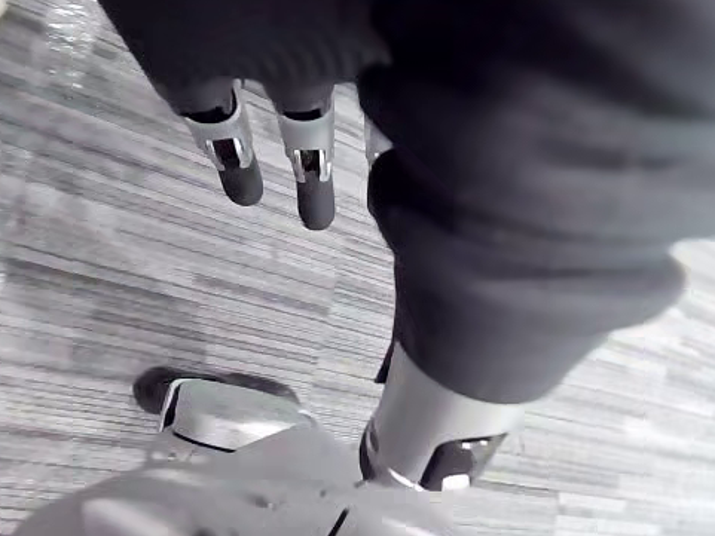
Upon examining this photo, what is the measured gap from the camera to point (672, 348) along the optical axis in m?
0.864

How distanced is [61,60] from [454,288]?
60.3cm

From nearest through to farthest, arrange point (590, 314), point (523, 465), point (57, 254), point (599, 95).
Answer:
point (599, 95) < point (590, 314) < point (57, 254) < point (523, 465)

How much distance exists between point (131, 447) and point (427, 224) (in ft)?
1.819

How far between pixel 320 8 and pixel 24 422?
569 millimetres

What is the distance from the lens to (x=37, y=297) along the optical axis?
492 mm

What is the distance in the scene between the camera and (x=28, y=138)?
1.635ft

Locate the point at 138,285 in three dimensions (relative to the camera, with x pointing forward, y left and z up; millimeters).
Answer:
(526, 251, -21)

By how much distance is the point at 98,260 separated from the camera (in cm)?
51.4

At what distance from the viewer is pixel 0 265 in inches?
19.05

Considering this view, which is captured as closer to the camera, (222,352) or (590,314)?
(590,314)

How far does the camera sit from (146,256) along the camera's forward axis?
0.531 meters

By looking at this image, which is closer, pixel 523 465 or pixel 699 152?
pixel 699 152

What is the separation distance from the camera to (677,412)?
0.854m

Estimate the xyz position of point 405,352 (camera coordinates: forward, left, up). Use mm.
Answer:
(95, -10, -18)

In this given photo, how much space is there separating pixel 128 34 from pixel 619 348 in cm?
90.9

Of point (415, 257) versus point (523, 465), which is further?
point (523, 465)

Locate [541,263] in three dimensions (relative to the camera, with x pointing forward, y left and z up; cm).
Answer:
(6.8, -2.8, 0.1)

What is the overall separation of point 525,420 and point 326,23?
0.756 metres

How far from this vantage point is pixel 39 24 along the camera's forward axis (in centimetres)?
50.5

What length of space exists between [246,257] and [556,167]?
54.1cm

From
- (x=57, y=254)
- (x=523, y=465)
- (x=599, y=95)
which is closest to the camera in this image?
(x=599, y=95)

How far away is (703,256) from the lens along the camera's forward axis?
920 mm
